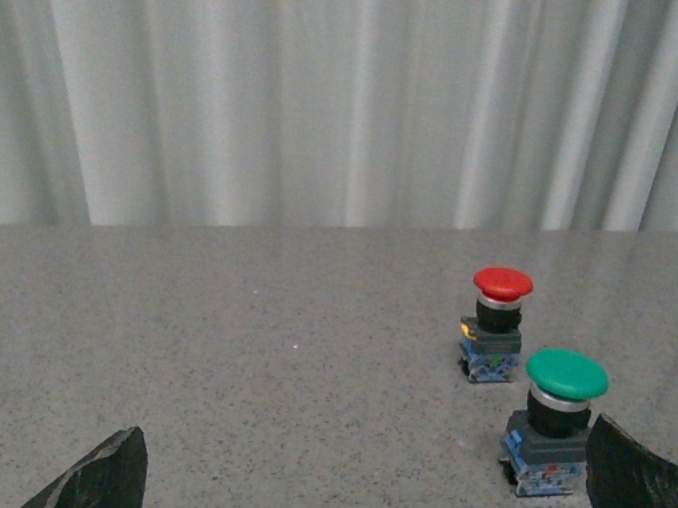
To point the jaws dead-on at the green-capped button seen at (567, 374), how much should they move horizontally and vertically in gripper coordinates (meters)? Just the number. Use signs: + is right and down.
0.117, 0.082
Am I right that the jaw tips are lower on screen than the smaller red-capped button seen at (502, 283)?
yes
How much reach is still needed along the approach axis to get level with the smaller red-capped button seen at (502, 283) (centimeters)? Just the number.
23.6
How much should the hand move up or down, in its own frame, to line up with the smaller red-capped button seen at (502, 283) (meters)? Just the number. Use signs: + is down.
0.082
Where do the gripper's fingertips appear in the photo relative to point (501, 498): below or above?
above
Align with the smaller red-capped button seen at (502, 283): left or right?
right
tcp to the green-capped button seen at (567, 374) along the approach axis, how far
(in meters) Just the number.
0.134
